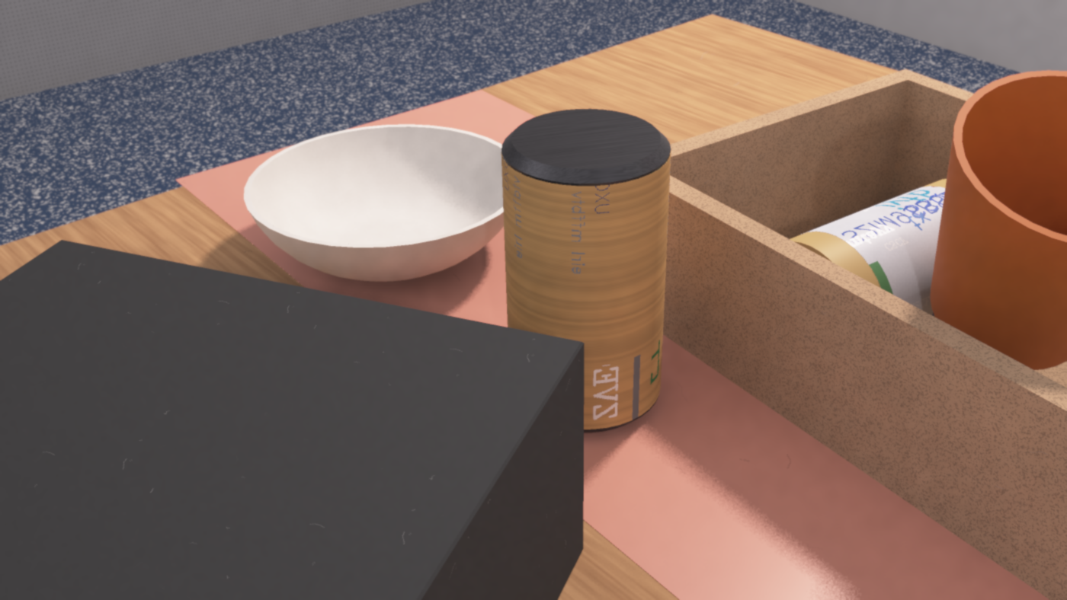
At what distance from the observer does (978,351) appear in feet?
1.36

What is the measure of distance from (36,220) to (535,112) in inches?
78.78

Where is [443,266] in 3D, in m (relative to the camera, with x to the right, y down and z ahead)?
(-0.044, -0.016, 0.591)

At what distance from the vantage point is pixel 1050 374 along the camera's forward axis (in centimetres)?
52.6

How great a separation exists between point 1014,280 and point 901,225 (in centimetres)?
8.9

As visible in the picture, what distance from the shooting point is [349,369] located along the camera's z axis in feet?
1.25

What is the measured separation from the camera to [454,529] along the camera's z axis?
0.32m

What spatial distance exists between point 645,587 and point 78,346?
212 millimetres

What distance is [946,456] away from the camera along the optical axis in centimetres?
43.6

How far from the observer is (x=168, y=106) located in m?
3.04

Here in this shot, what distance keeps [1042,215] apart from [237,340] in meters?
0.33

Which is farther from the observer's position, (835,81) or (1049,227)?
(835,81)

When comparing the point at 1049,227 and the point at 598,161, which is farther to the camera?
the point at 1049,227

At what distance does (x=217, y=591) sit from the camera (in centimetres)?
29.9

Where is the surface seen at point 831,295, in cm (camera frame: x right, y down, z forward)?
(11.5, -0.2, 46.0)

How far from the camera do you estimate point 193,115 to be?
2983 millimetres

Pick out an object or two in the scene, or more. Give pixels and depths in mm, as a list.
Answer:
- can (591, 249): 451 mm

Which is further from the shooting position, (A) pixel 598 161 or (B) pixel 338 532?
(A) pixel 598 161
